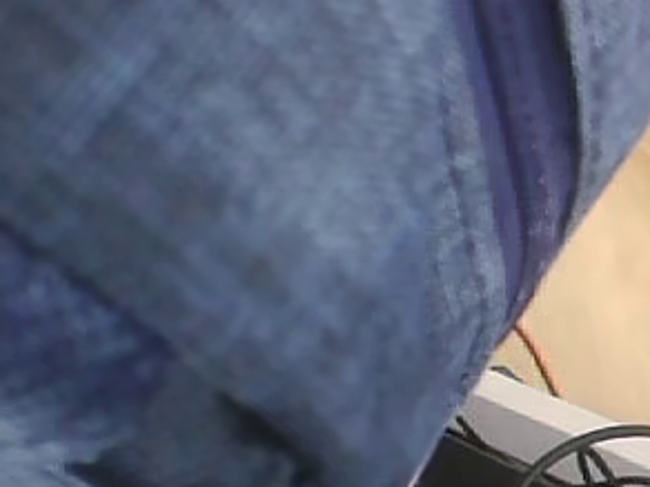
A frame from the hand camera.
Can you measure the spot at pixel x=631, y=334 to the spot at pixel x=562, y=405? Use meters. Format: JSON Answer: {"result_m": 0.461}
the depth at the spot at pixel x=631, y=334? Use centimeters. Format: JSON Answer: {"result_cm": 132.2}
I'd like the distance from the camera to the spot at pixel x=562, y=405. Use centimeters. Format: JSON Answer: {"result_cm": 89.5}
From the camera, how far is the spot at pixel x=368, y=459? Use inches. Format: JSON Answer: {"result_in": 3.7}
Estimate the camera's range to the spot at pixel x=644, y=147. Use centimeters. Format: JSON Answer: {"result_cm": 135.4}
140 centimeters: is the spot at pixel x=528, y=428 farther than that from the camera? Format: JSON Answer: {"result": false}
